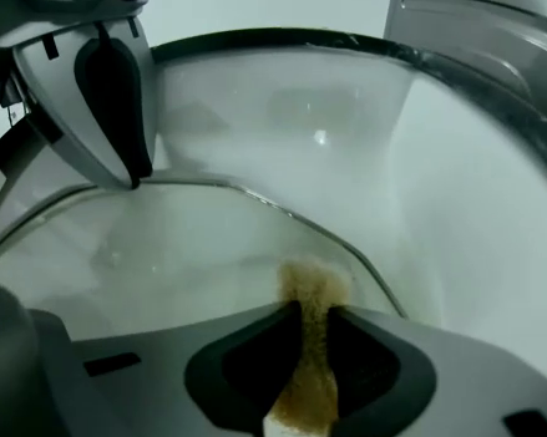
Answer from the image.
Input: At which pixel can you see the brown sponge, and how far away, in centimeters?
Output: <313, 304>, 10.3 cm
